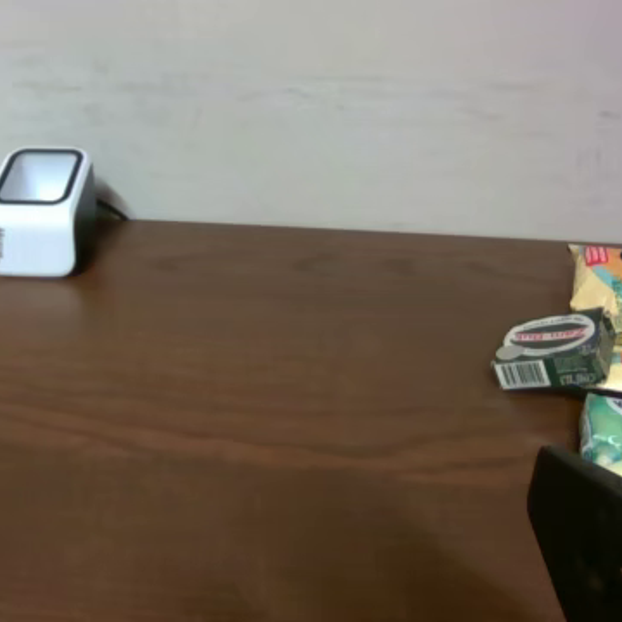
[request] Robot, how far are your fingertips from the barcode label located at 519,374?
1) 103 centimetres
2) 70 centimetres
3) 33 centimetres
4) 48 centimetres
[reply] 3)
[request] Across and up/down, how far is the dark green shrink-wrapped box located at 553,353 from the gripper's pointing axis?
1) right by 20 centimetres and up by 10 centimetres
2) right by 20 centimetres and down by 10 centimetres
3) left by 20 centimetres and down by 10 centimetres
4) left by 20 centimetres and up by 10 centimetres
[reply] 2)
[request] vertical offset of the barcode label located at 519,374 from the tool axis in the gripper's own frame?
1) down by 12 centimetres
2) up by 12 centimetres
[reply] 1)
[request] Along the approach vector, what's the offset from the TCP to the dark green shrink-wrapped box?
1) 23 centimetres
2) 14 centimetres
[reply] 1)
